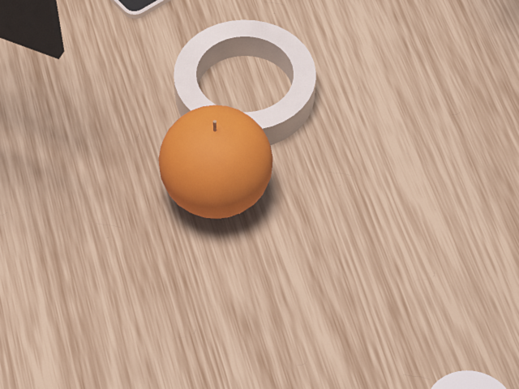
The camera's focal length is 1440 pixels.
> Tell me how far it is between the surface at 248,131 and the surface at 274,33.
5.6 inches.
> how far away is the surface at 64,14 from the camera in this shot
46.8 inches.
> How far is the surface at 158,90 from me, looking through this camera?
45.1 inches.
